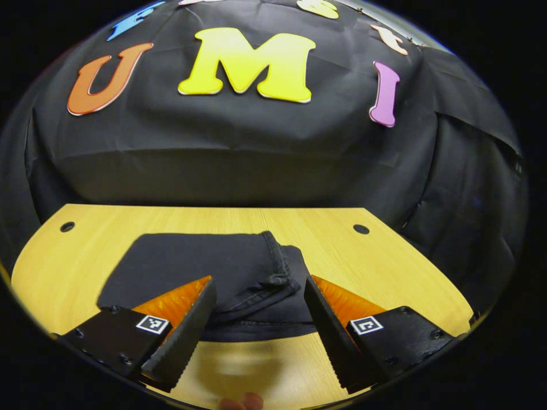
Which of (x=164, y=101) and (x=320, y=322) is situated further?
(x=164, y=101)

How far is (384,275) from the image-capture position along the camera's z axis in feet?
1.006

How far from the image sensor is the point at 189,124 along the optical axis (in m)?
0.382

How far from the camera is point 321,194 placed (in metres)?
0.570

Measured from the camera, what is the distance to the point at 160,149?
0.388 m

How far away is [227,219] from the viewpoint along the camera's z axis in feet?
1.481

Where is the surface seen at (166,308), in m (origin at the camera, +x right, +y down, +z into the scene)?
(-0.064, 0.072, 0.079)

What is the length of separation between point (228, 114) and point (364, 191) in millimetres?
532

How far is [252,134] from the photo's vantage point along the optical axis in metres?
0.435

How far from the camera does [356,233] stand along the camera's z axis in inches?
17.99

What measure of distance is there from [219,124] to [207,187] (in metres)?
0.199

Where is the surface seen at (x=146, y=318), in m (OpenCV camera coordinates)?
(-0.064, 0.065, 0.058)

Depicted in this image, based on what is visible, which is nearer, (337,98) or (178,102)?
(178,102)

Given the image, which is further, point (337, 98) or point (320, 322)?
point (337, 98)

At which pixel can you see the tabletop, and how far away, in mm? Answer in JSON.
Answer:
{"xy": [403, 267], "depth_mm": 330}

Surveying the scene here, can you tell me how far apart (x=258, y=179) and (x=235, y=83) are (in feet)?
1.014

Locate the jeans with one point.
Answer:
(220, 279)

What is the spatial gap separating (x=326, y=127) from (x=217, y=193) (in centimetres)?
37.9

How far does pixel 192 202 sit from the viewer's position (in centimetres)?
49.5
